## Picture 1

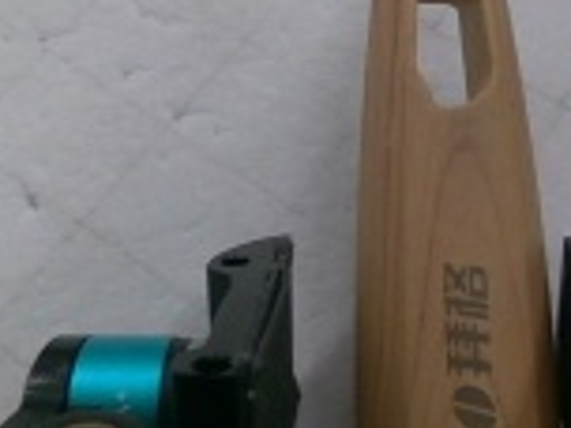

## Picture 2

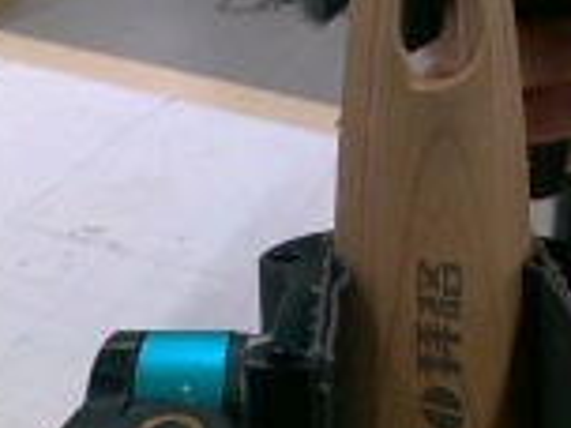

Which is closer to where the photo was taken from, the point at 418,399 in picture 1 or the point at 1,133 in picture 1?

the point at 418,399 in picture 1

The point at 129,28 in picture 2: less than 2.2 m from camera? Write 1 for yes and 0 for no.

0

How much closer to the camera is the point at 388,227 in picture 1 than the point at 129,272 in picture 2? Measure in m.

0.282 m

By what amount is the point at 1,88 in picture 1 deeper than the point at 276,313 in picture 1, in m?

roughly 0.051 m

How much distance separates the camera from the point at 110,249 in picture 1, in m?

roughly 0.118 m

